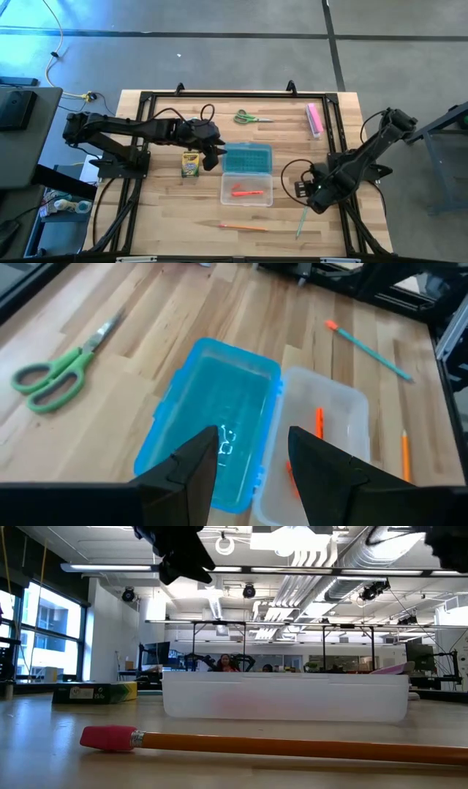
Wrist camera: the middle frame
**Is the surface at column 249, row 302 at a shallower depth than the surface at column 231, row 399?
Options: Yes | No**
No

**Depth reading at the surface at column 388, row 368?
Options: 86.2 cm | 319.5 cm | 44.8 cm | 165.9 cm**
44.8 cm

**What's the z-distance of the surface at column 69, row 313 from the camera?
Options: 10.2 cm | 36.7 cm | 69.6 cm | 19.4 cm**
36.7 cm

**How far does the surface at column 257, row 411 lie from the point of view of this shot?
Options: 34.9 cm | 60.8 cm | 20.0 cm | 106.0 cm**
34.9 cm

**Does the surface at column 61, row 391 fall at a range of less than 60 cm from the camera?
Options: No | Yes**
Yes

**camera to the surface at column 321, row 339 distance pls
Options: 44.8 cm | 301.6 cm | 159.8 cm | 84.6 cm**
44.8 cm

